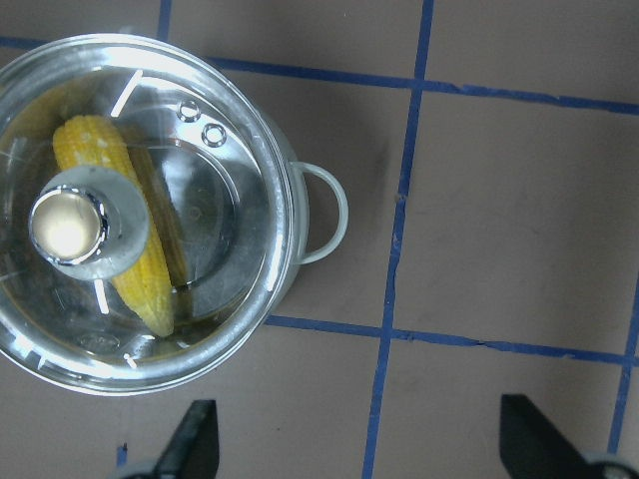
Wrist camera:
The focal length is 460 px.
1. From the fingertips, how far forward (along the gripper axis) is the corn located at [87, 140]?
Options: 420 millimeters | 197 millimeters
197 millimeters
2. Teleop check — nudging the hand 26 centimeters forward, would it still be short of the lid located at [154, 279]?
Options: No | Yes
No
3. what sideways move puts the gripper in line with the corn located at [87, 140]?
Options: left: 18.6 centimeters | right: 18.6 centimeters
left: 18.6 centimeters
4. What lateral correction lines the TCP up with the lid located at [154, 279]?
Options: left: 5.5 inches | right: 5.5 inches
left: 5.5 inches
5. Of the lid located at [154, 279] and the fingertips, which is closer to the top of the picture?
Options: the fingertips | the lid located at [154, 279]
the lid located at [154, 279]
